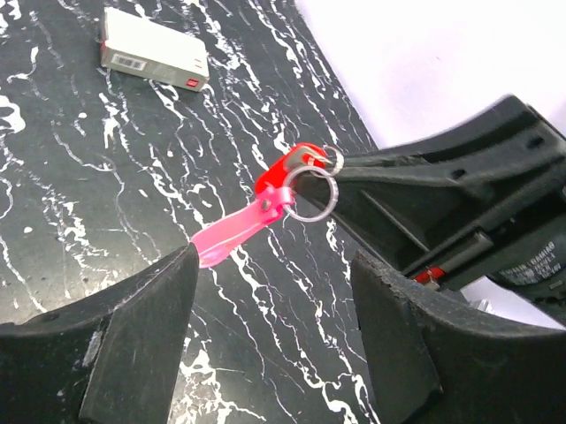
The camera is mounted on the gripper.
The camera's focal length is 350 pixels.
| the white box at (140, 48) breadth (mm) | 61 |
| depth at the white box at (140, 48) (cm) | 37 |
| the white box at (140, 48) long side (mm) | 114 |
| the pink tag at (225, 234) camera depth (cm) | 20 |
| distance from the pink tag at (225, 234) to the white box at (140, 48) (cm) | 28 |
